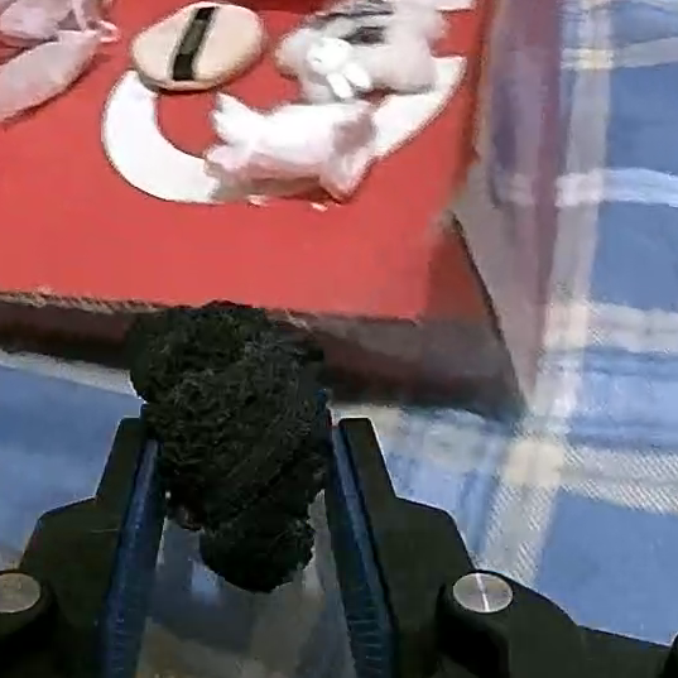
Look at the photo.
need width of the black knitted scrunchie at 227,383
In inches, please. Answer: I'd put it at 0.9in.
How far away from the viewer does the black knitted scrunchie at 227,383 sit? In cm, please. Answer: Roughly 10.7cm.
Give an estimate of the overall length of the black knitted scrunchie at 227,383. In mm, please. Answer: It measures roughly 43mm.
